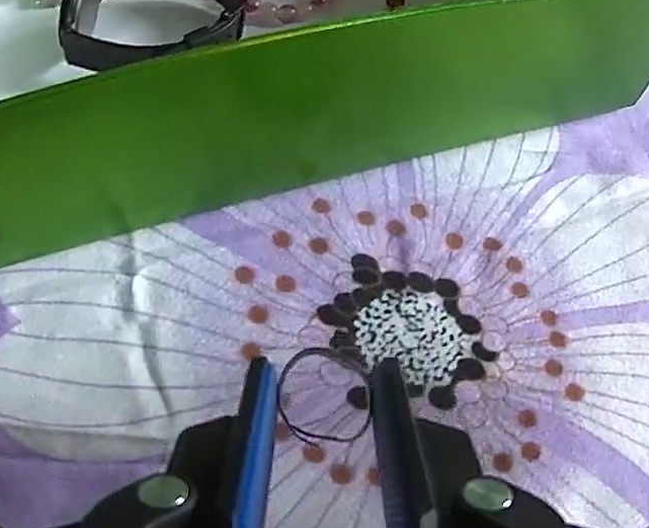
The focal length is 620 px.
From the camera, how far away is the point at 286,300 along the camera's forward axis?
0.19m

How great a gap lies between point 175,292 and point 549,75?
14.2 centimetres

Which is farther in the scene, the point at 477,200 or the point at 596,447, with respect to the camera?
the point at 477,200

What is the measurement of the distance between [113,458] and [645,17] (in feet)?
0.72

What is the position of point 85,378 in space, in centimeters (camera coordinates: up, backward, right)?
(-3.5, -17.5, -7.1)

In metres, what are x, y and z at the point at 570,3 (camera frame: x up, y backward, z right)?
(0.075, -0.161, 0.073)

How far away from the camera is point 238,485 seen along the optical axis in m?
0.09

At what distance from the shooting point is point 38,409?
0.553ft

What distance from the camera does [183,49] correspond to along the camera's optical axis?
0.671 ft

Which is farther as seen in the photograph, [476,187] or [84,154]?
[476,187]

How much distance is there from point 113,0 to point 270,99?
0.437 feet

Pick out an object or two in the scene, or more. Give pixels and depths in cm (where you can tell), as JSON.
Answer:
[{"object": "thin dark ring", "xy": [321, 397]}, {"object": "green box", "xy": [279, 122], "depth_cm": 16.9}]

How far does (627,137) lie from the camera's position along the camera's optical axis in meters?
0.23

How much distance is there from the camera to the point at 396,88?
6.84 inches

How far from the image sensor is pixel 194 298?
18.9 centimetres

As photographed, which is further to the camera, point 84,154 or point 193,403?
point 193,403

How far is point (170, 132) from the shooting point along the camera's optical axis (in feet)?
0.52

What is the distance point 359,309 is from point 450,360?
0.105 feet
